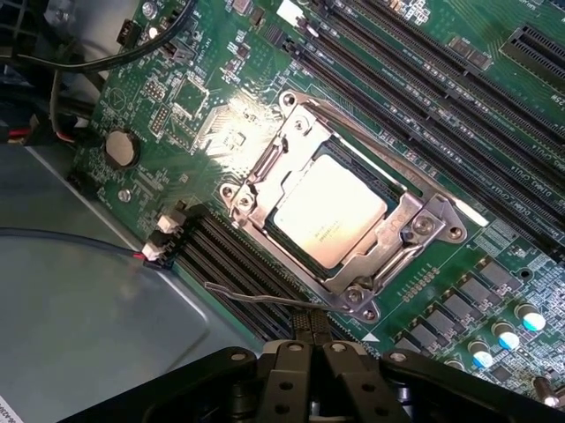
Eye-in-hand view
[INFO] the motherboard at pixel (202, 98) z-depth (centimeters): 17.8
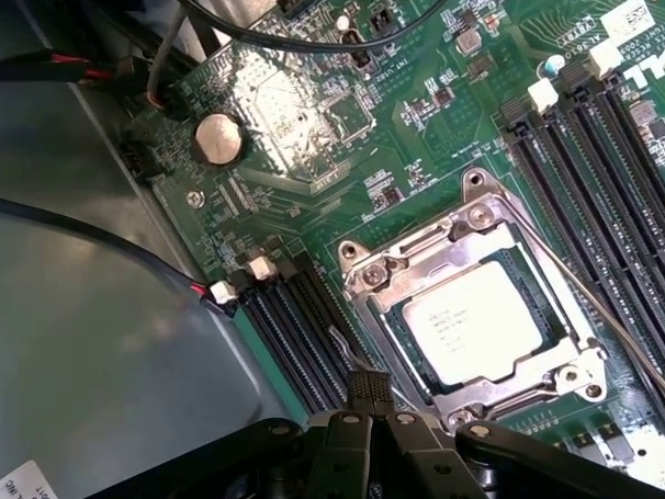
[INFO] the cpu at pixel (474, 321) z-depth (centimeters): 15.9
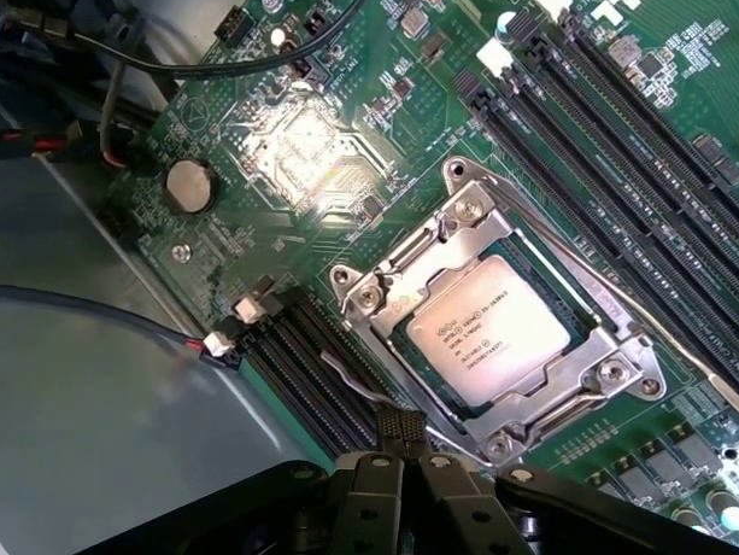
[INFO] the round silver coin battery at pixel (188, 185) z-depth (centimeters): 18.2
